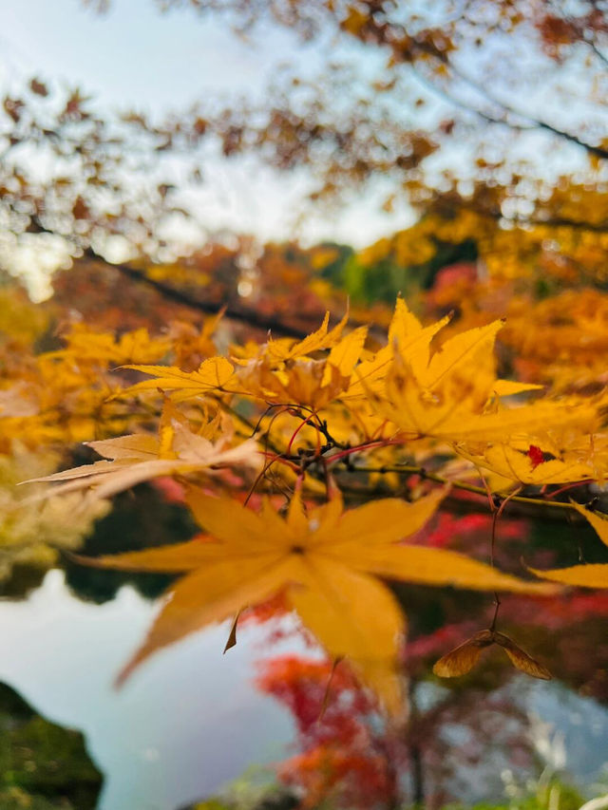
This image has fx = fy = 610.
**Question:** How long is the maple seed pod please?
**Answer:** It's about 2.8 centimeters long.

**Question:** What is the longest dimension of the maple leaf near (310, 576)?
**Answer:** It's about 8.3 centimeters long.

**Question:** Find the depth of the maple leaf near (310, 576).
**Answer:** It's about 11.4 centimeters away.

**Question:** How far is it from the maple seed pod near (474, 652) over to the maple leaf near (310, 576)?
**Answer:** Estimated: 7.1 centimeters.

